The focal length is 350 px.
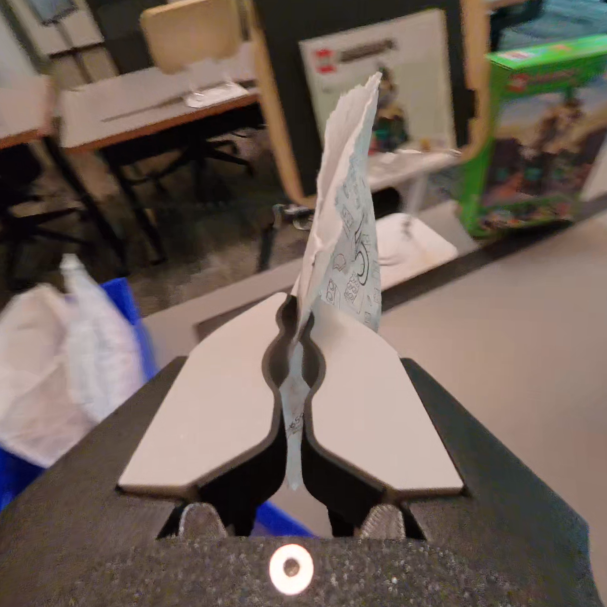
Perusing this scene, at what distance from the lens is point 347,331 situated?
0.344 feet

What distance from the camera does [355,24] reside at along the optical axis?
18.62 inches

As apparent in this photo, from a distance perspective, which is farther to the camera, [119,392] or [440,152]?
[440,152]

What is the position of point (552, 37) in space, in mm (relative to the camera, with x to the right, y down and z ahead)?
(2336, -2471, 3518)

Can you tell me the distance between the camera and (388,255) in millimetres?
667

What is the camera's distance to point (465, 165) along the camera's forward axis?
2.213ft

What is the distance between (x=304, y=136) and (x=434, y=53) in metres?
0.214

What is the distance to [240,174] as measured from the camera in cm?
246.1

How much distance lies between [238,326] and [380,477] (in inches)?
2.32

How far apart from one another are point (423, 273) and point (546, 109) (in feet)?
0.955

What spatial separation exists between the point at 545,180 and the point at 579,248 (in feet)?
0.441

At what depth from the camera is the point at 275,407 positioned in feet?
0.255

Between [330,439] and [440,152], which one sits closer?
[330,439]

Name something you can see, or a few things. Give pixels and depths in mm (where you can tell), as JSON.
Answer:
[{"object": "box", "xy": [543, 140], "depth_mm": 579}, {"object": "paper bag", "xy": [348, 222]}, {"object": "table", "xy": [516, 359], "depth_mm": 503}]

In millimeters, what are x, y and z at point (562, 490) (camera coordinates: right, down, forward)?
(288, 209, 385)

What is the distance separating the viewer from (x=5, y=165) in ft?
4.404

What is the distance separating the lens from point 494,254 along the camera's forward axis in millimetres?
652

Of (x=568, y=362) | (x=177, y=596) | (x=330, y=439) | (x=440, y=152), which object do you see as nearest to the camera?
(x=177, y=596)
